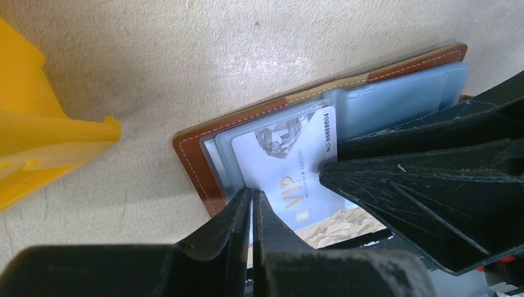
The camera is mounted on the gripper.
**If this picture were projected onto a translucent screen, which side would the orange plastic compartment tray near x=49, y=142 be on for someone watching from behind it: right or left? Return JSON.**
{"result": "right"}

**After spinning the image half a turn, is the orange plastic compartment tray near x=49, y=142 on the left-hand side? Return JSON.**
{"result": "no"}

